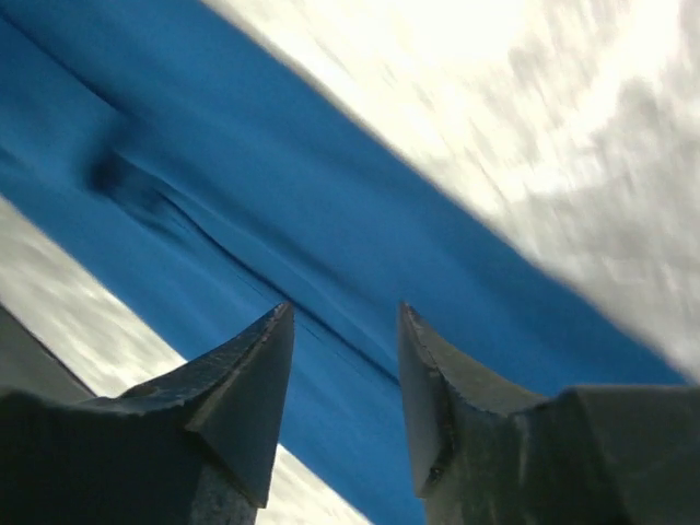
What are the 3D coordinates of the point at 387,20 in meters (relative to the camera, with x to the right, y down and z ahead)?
(0.013, -0.109, 0.194)

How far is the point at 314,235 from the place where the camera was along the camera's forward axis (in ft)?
0.792

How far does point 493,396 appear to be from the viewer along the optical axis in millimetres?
72

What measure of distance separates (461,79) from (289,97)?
86mm

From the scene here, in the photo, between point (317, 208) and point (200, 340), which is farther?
point (200, 340)

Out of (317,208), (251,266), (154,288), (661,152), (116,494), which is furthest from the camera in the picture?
(154,288)

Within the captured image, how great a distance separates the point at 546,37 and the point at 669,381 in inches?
6.68

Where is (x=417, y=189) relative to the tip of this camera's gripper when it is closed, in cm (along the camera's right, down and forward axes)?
(3.5, -5.4, 6.5)

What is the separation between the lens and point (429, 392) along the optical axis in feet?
0.255

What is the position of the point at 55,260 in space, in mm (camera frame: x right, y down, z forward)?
(-238, 0, 334)

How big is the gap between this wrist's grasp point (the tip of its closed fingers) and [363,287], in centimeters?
9.3

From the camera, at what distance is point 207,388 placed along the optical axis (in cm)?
7.7

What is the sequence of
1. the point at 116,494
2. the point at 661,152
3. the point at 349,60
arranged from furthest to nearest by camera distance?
the point at 349,60 > the point at 661,152 > the point at 116,494

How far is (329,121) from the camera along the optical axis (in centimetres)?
21.8

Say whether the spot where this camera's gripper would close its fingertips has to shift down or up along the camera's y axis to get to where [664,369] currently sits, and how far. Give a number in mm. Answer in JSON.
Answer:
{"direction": "down", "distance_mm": 34}

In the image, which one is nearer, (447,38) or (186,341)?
(447,38)

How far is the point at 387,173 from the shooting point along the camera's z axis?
0.216 meters

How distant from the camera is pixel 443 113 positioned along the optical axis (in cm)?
20.0

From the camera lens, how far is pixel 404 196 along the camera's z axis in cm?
21.7

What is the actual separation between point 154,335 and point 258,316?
103 millimetres

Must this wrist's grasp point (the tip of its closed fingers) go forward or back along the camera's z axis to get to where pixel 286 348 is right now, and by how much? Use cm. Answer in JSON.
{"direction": "back", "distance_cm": 1.8}

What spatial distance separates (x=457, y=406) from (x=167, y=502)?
4.4 cm

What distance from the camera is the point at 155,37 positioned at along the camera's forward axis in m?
0.227

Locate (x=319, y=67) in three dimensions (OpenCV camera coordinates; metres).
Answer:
(-0.019, -0.096, 0.212)

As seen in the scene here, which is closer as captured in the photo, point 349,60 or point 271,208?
point 349,60

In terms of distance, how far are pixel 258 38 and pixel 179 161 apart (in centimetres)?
8.4
